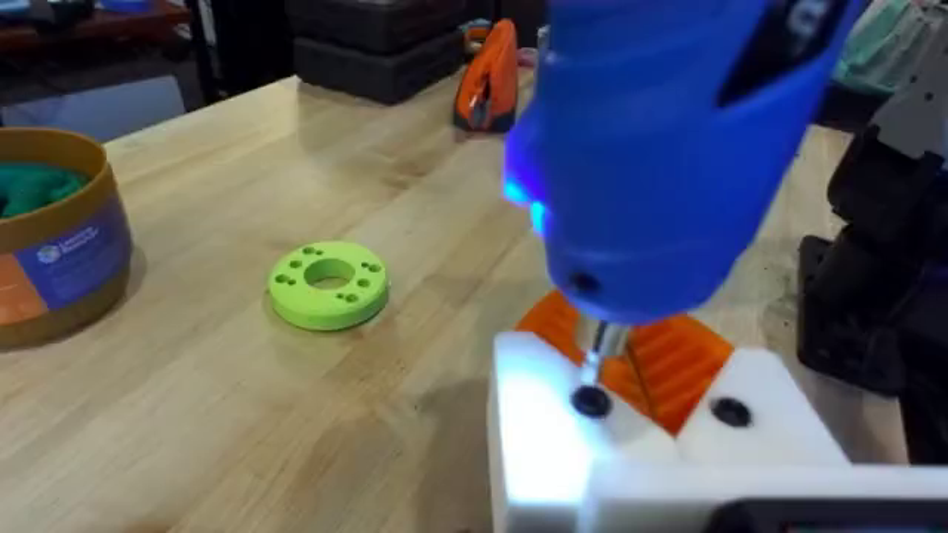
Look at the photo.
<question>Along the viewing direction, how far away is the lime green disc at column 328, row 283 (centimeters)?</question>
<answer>43.0 cm</answer>
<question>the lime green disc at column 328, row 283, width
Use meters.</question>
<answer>0.086 m</answer>
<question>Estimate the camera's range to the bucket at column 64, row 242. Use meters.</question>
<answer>0.329 m</answer>
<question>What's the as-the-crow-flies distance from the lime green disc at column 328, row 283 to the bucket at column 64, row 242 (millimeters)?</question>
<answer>171 mm</answer>
